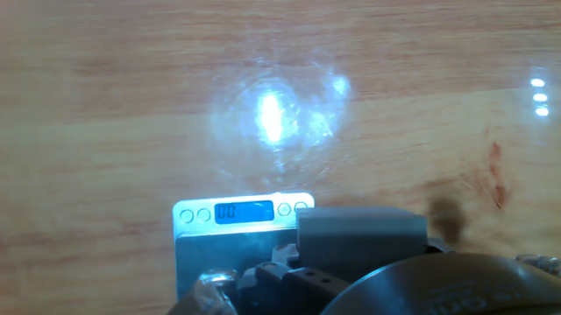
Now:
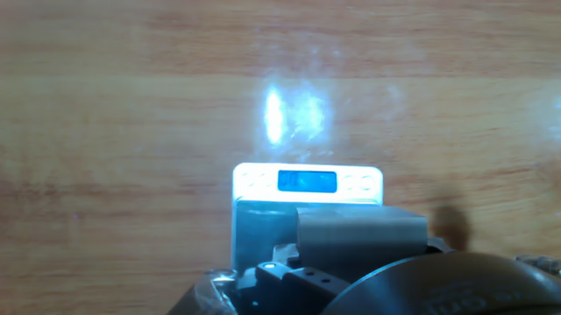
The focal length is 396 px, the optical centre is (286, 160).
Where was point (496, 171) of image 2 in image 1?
[423, 184]
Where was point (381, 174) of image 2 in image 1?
[313, 198]
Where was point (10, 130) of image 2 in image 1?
out of view
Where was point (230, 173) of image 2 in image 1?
[170, 211]
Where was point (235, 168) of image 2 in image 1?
[174, 206]
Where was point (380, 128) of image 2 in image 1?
[312, 153]
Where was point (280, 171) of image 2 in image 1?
[217, 205]
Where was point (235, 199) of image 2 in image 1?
[175, 236]
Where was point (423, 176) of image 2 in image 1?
[356, 195]
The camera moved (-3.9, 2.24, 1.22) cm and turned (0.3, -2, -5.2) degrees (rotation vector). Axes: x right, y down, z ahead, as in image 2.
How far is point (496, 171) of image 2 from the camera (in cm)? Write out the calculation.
In image 1: (423, 184)
Lens distortion: small
With the camera's turn undone = (423, 184) rotated by (-0.3, 2, 5.2) degrees = (436, 200)
Shift in x = 436 − 496 = -60 px
Pixels from centre = 436 − 286 = 150 px
Depth = (focal length × move right − pixels from centre × move ahead) / shift = (396 × (-3.9) − 150 × 1.22) / (-60) = (-1544.4 − 183) / (-60) = -1727.4 / (-60) = 28.8 cm
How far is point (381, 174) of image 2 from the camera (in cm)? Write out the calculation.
In image 1: (313, 198)
Lens distortion: small
With the camera's turn undone = (313, 198) rotated by (-0.3, 2, 5.2) degrees = (323, 203)
Shift in x = 323 − 381 = -58 px
Pixels from centre = 323 − 286 = 37 px
Depth = (focal length × move right − pixels from centre × move ahead) / shift = (396 × (-3.9) − 37 × 1.22) / (-58) = (-1544.4 − 45.14) / (-58) = -1589.54 / (-58) = 27.4 cm
